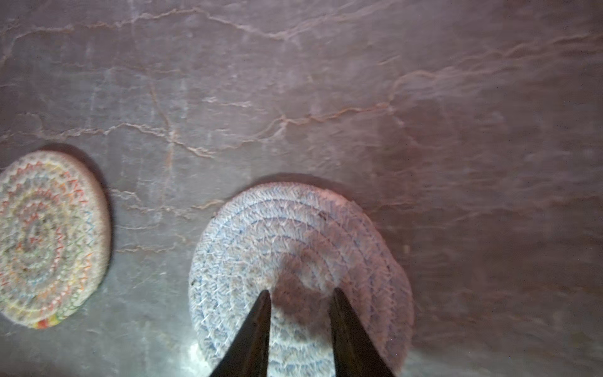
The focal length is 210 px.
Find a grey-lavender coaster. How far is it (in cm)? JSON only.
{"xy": [294, 241], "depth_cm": 10.0}
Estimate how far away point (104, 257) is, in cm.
12.7
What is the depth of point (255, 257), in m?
0.103
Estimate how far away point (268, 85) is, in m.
0.116
